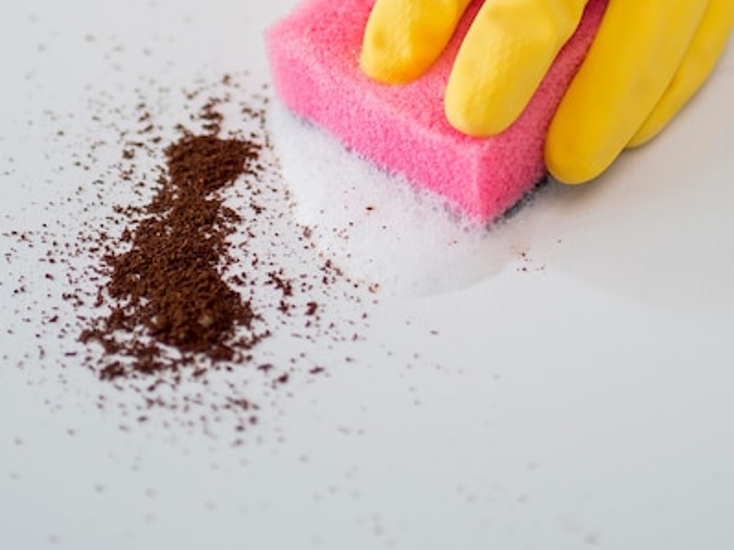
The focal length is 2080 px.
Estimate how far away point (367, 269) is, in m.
0.524
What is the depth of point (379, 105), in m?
0.535
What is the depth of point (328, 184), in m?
0.548
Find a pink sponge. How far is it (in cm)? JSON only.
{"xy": [420, 102], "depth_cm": 53.3}
